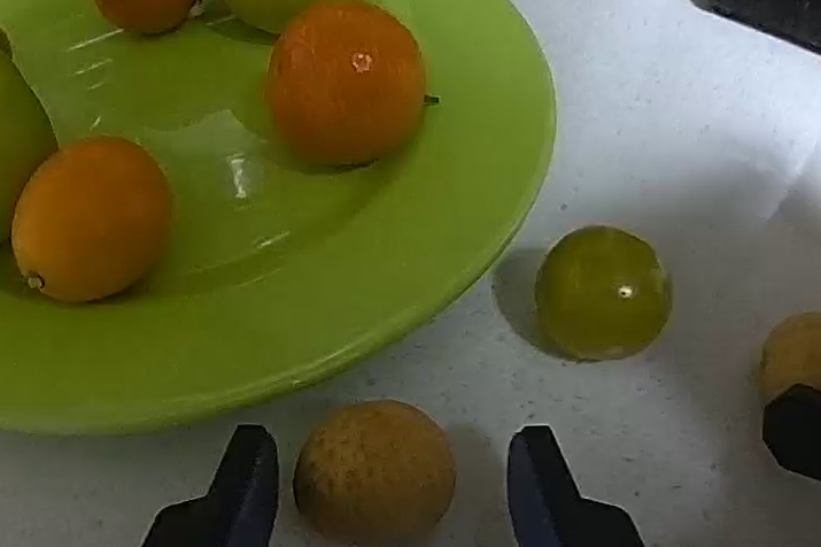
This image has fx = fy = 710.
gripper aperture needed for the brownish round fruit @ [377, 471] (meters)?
0.027 m.
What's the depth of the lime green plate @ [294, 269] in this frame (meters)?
0.151 m.
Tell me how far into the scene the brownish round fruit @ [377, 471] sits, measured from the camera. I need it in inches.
4.4 in.
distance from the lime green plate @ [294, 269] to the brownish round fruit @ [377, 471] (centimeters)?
5.4 cm.
